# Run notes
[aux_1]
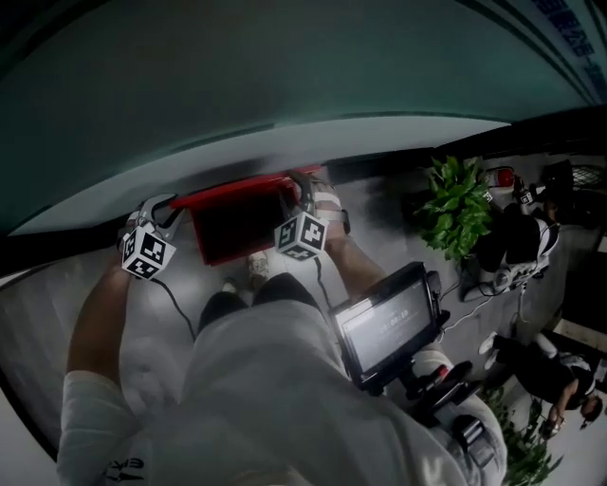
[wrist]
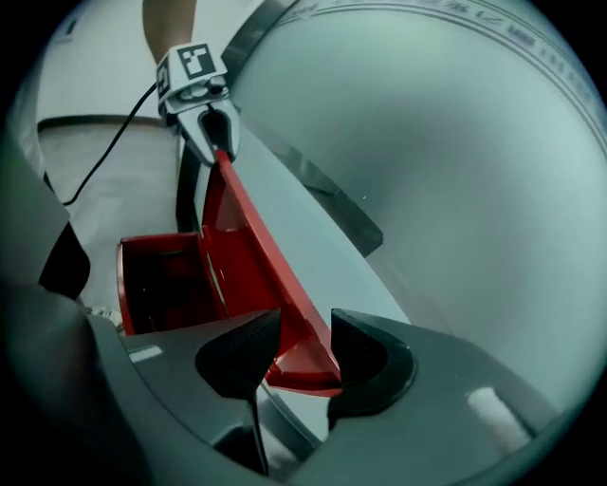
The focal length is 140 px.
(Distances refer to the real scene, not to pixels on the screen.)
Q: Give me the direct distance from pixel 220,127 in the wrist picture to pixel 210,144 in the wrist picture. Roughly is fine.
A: 5 cm
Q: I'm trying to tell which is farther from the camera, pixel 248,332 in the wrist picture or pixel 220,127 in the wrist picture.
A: Pixel 220,127 in the wrist picture
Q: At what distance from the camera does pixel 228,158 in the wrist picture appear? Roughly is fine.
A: 19 cm
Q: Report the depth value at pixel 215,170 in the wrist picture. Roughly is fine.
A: 19 cm
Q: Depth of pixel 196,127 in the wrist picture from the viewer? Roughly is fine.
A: 14 cm
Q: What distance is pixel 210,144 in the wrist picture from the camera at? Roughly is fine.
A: 16 cm
